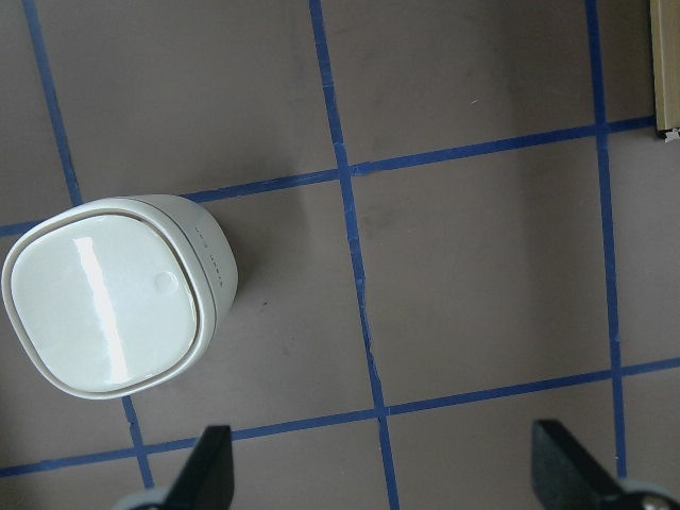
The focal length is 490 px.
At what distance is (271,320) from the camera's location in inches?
18.51

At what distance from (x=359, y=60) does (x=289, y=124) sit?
0.083 meters

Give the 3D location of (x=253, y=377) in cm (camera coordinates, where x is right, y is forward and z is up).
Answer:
(-9.1, 48.0, -12.3)

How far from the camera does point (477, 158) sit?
44.7 centimetres

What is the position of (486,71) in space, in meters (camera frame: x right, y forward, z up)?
(0.123, 0.433, 0.159)

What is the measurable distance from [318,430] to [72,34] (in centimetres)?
42.7

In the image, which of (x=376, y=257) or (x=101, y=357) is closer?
(x=101, y=357)

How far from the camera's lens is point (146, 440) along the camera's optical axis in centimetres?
49.0

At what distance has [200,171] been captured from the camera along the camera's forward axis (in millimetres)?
442

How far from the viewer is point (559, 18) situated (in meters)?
0.426

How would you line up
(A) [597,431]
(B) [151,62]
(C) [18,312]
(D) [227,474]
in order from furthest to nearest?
(A) [597,431], (B) [151,62], (C) [18,312], (D) [227,474]

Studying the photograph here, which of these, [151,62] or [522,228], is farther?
[522,228]

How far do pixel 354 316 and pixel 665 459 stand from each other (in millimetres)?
362

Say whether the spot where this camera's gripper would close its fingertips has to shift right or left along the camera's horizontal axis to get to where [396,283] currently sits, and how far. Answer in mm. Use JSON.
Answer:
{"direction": "right", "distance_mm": 37}

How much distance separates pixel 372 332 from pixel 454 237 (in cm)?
11.9

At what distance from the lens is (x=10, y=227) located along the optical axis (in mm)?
446

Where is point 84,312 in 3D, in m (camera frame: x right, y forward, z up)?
(-0.172, 0.322, -0.040)

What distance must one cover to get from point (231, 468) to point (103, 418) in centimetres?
40.9

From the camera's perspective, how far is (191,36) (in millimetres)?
422

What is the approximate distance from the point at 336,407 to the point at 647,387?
1.029ft

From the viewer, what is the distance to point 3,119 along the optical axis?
428 millimetres

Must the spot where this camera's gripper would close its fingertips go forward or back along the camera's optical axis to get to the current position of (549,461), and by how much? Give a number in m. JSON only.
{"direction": "back", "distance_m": 0.027}

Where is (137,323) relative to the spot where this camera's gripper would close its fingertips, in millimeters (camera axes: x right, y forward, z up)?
(-149, 165, 12)

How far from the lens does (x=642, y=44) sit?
0.431 meters

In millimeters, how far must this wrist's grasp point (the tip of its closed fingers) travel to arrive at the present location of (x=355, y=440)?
360

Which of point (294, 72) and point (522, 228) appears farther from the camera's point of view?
point (522, 228)

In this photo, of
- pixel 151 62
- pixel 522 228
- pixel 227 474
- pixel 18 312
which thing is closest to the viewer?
pixel 227 474
